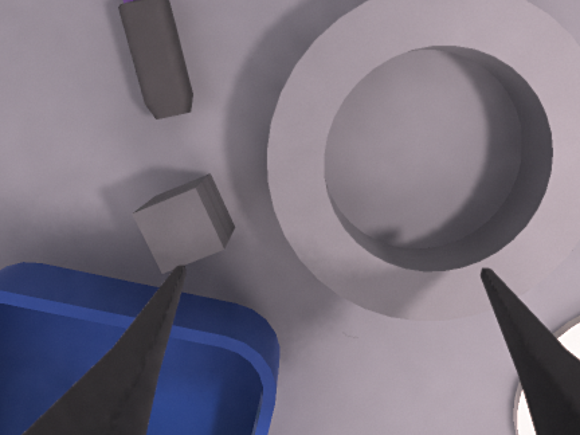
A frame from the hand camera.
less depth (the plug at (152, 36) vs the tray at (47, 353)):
the plug
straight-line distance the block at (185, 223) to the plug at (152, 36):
2.5in
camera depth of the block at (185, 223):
6.6in
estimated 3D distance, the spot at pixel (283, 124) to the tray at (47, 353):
5.5in
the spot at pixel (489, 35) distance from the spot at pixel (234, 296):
5.3in
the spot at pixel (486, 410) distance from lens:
8.4in
